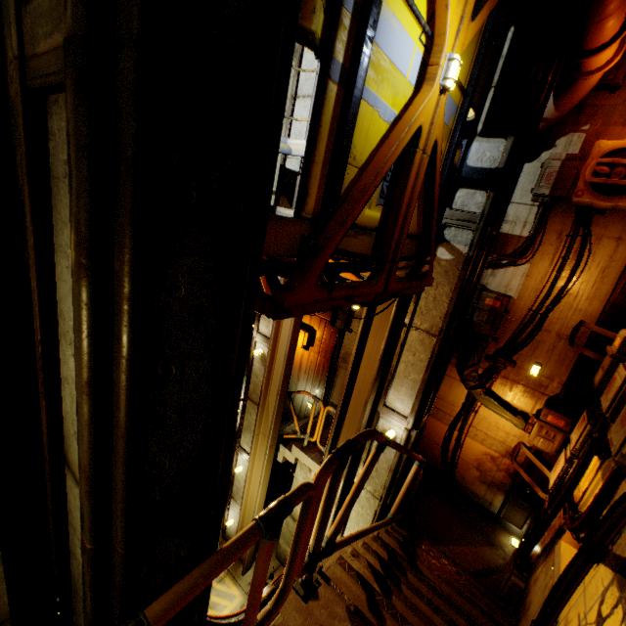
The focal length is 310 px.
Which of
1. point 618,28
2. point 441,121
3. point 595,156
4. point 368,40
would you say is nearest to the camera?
point 368,40

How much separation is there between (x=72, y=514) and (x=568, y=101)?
7053 millimetres

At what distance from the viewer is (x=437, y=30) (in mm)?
2068

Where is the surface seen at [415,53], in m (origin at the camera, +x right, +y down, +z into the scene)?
(0.69, -1.76, 2.12)

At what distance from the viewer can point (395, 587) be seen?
304 centimetres

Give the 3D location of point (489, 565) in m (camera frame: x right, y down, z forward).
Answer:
(3.09, 4.42, 5.47)

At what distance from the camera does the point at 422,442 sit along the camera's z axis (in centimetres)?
739

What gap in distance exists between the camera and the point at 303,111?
17.3ft

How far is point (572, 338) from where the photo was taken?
5.35 metres

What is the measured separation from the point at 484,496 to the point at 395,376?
422 centimetres

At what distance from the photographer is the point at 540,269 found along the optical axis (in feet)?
18.4

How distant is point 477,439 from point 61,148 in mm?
7740

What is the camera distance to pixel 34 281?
3.70 ft

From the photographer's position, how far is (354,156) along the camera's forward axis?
79.0 inches

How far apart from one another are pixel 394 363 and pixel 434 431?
11.6 ft

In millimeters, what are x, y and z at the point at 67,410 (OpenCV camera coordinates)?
(-1022, 404, 1301)

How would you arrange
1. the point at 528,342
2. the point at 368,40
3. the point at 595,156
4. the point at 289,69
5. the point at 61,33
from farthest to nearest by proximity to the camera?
the point at 528,342
the point at 595,156
the point at 368,40
the point at 289,69
the point at 61,33

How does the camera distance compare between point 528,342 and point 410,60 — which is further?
point 528,342

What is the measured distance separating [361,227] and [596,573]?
3840 mm

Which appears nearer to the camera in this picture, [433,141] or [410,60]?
[410,60]

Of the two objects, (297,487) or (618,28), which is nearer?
(297,487)

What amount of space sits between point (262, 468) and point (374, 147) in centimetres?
658

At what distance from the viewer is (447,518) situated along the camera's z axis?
621cm
